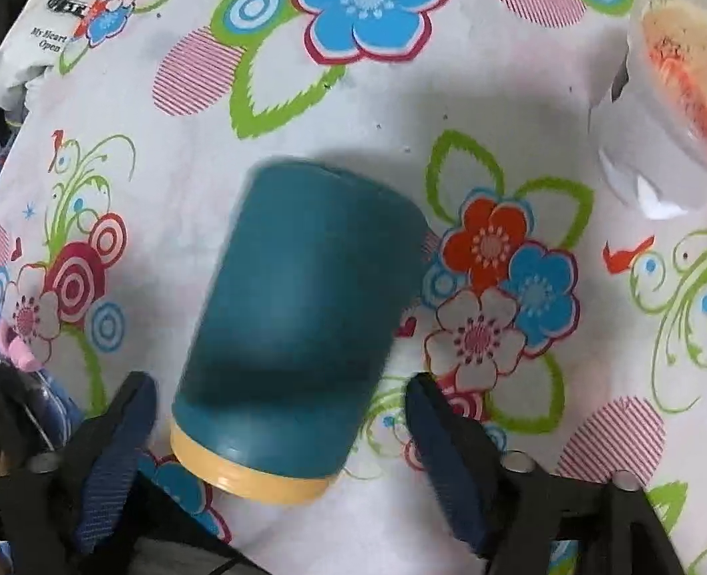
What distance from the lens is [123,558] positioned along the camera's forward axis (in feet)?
0.990

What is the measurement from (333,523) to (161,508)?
30.1cm

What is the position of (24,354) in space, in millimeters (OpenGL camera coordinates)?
(-553, -124, -530)

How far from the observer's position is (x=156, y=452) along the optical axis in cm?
18.4

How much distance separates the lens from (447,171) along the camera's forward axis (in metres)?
0.168

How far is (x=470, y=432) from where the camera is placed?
0.087 m

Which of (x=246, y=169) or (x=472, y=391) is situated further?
(x=246, y=169)

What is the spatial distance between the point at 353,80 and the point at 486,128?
0.066 meters

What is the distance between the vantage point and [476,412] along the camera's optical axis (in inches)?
6.39

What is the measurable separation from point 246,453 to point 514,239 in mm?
130

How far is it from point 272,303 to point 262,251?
1.6 centimetres

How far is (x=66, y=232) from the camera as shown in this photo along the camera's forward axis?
8.05 inches

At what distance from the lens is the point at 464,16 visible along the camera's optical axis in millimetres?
169

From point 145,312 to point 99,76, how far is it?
166 millimetres

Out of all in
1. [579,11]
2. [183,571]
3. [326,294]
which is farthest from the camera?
[183,571]

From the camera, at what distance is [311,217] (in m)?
0.119

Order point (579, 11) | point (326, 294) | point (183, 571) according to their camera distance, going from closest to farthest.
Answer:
point (326, 294)
point (579, 11)
point (183, 571)

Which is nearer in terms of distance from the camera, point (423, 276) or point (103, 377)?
point (423, 276)

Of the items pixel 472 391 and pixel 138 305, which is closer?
pixel 472 391

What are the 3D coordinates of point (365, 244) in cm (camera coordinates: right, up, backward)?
(0.4, 1.3, -12.3)

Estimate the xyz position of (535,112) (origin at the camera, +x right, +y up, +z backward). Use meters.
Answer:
(0.086, 0.076, -0.162)

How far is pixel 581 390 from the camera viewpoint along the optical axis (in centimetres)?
15.4

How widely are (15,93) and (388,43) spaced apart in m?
0.575
